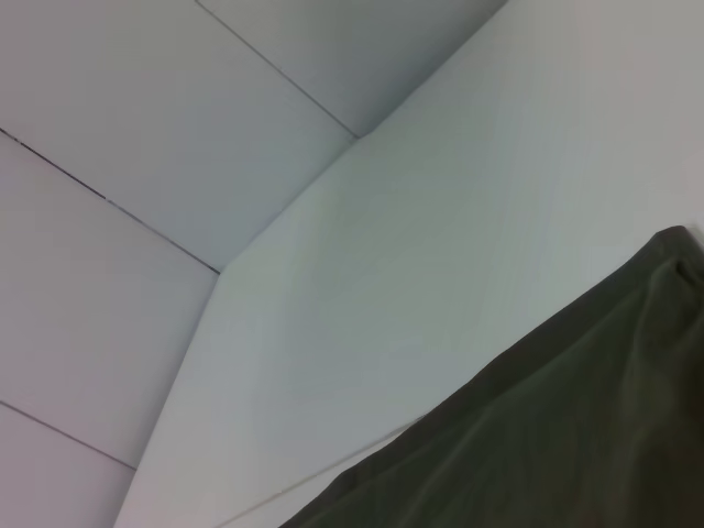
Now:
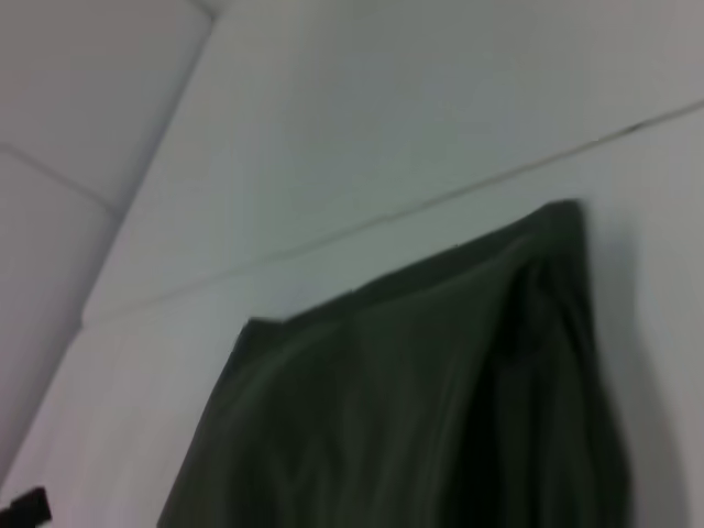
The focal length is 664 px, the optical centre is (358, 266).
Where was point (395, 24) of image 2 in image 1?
[365, 283]
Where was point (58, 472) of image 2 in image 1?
out of view
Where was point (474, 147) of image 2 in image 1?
[432, 385]
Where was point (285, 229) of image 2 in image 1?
[280, 476]
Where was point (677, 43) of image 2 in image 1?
[572, 287]
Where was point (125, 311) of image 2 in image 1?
out of view
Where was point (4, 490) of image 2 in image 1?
out of view
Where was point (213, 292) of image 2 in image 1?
out of view
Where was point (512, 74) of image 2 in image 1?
[456, 319]
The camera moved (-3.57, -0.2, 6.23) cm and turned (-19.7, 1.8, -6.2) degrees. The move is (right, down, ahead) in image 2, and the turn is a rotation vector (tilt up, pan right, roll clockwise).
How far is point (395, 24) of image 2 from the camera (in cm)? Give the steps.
Match in image 1: (365, 283)
Lens distortion: small
With the camera's turn undone = (365, 283) rotated by (19.7, -1.8, 6.2) degrees = (355, 47)
Shift in x = 355 - 395 = -40 px
Pixels from centre = 355 - 358 = -3 px
Depth = (focal length · move right - pixels from centre · move ahead) / shift = (664 · (-3.57) - (-3) · 6.23) / (-40) = (-2370.48 - (-18.69)) / (-40) = -2351.79 / (-40) = 58.8 cm
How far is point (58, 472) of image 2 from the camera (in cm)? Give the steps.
Match in image 1: out of view, so can't triangulate
Estimated depth ≈ 62.6 cm
